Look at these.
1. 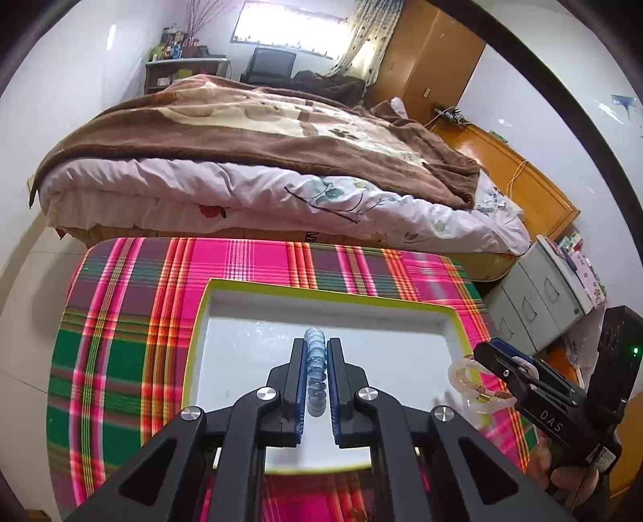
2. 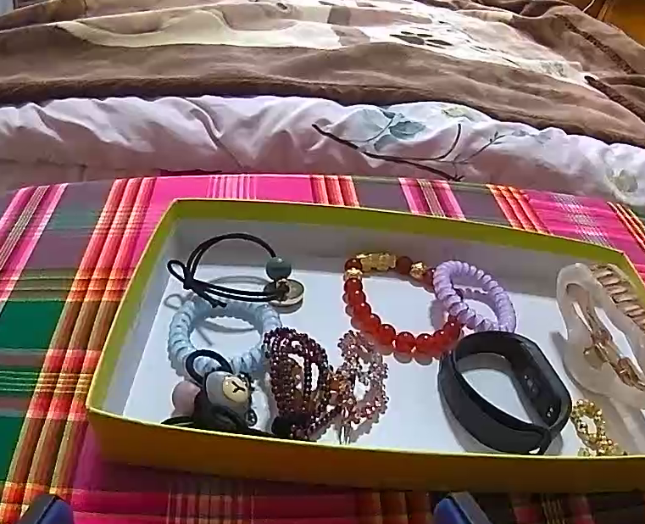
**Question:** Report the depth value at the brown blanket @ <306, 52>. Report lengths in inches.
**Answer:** Approx. 33.1 inches.

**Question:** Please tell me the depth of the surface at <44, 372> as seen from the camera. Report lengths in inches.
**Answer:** Approx. 8.5 inches.

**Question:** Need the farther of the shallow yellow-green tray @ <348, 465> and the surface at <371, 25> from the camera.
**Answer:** The surface at <371, 25>.

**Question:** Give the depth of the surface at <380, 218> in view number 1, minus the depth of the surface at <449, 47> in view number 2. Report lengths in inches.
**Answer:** -19.6 inches.

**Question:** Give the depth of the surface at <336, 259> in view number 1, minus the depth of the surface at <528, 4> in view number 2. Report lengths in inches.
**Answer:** -53.6 inches.

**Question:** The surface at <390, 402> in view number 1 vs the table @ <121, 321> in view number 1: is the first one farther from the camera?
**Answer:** No.

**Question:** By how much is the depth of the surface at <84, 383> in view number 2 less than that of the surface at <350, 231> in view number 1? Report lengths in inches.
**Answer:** 14.5 inches.

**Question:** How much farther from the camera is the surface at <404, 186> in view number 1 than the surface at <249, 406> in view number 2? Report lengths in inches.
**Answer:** 21.5 inches.

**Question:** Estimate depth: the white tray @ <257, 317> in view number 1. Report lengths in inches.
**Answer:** Approx. 8.8 inches.

